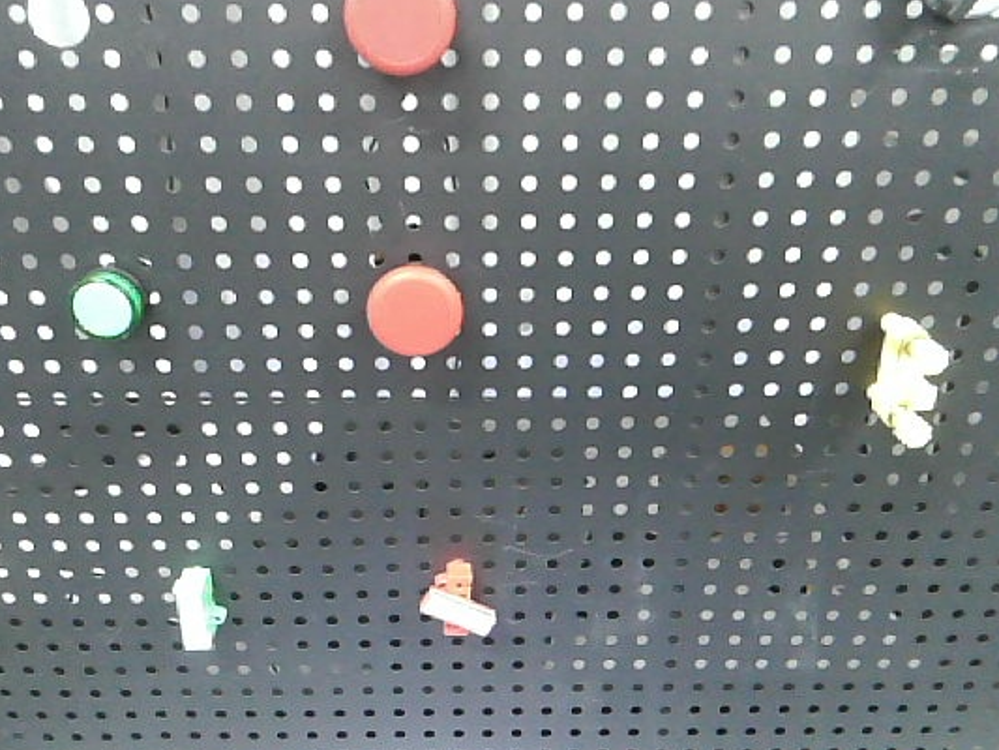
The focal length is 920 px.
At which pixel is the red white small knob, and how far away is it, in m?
(450, 600), 0.448 m
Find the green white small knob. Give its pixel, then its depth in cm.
(201, 614), 44.4 cm
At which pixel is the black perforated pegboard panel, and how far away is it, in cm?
(308, 394), 41.0 cm
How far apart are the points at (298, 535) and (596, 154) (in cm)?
22.2
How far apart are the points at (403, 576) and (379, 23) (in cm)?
25.5
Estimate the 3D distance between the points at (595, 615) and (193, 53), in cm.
31.6
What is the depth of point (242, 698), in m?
0.494
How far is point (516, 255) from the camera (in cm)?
38.5
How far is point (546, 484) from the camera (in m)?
0.436
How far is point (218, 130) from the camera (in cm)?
36.1
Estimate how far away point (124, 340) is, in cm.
40.1
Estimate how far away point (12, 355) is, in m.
0.404
